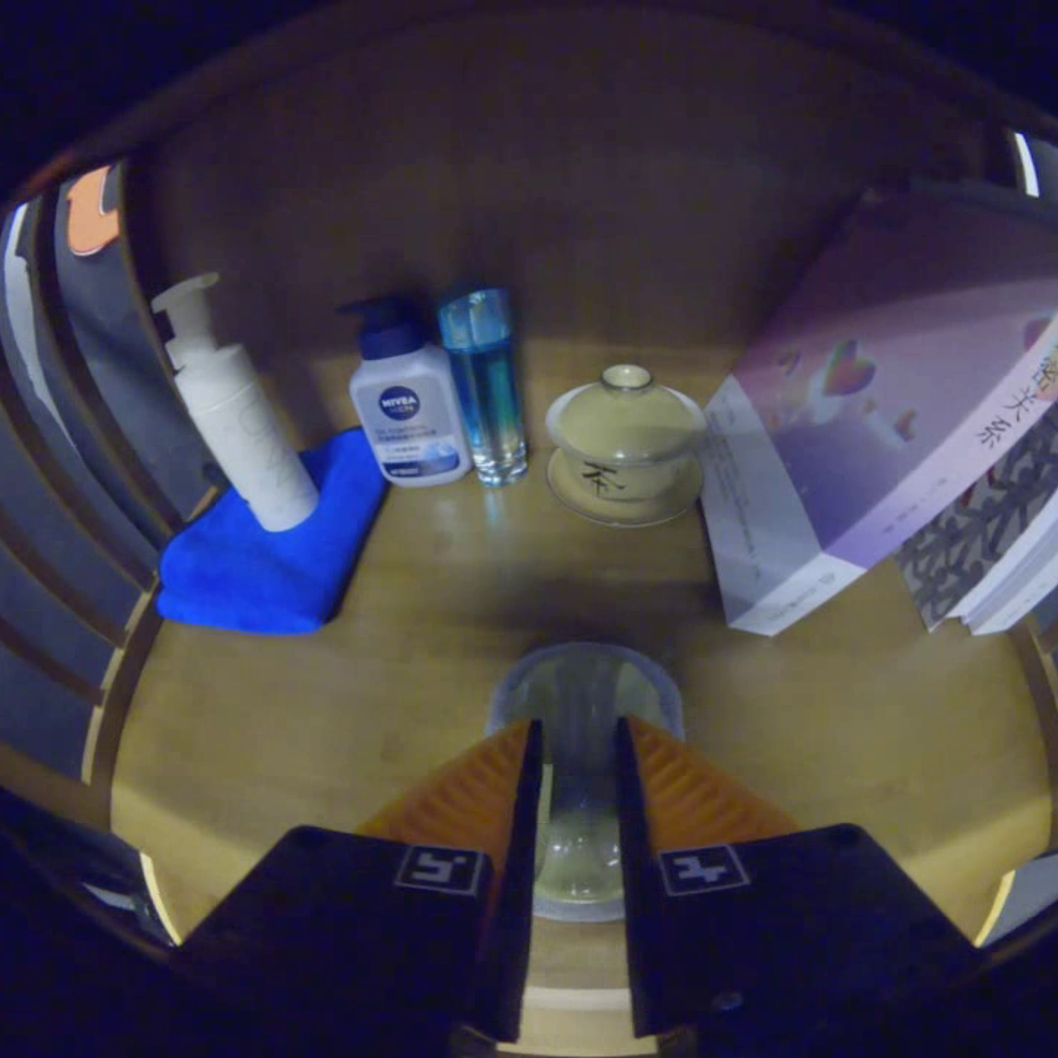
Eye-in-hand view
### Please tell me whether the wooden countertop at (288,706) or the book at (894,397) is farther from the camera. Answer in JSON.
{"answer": "wooden countertop"}

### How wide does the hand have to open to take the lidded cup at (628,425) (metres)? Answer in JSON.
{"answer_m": 0.071}

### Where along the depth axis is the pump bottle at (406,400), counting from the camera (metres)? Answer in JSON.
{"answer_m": 0.230}

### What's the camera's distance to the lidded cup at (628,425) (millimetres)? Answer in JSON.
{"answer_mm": 220}

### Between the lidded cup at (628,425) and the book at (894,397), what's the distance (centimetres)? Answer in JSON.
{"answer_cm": 12.3}

